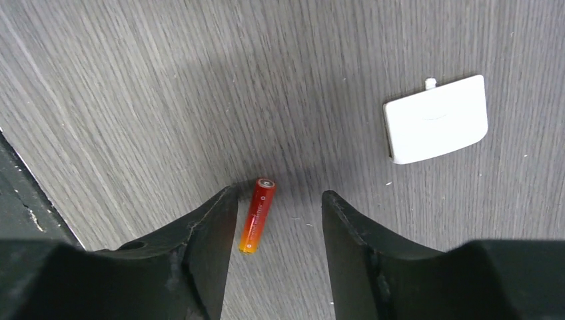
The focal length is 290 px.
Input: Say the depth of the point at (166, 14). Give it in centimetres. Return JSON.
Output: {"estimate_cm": 11.5}
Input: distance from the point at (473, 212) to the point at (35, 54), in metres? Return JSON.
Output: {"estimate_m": 0.236}
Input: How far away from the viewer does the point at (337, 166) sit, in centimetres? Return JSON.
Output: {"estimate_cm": 15.1}
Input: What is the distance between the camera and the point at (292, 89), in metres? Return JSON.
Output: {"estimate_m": 0.132}
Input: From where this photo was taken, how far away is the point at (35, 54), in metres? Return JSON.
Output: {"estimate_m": 0.116}
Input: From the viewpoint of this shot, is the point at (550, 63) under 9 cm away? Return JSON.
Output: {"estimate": false}
